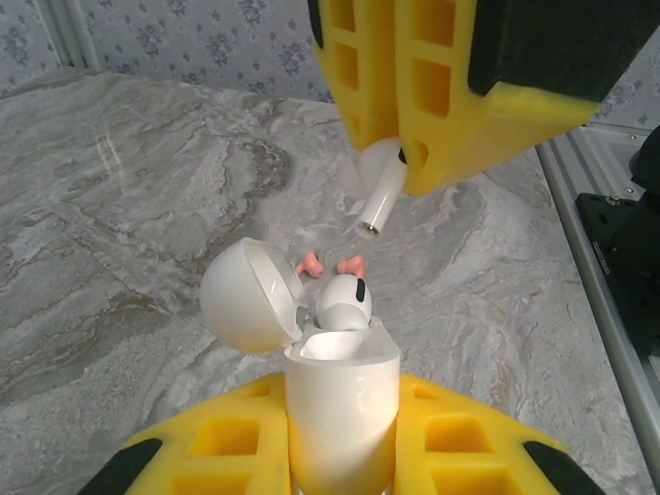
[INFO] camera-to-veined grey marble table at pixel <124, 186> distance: 40.4 centimeters
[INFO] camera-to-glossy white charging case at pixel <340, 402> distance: 6.4 centimeters
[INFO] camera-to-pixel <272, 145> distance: 48.0 centimeters
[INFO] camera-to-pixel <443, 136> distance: 7.8 centimeters
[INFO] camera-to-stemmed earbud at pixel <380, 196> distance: 8.8 centimeters
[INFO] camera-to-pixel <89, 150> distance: 44.8 centimeters
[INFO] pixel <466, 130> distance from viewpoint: 7.3 centimeters
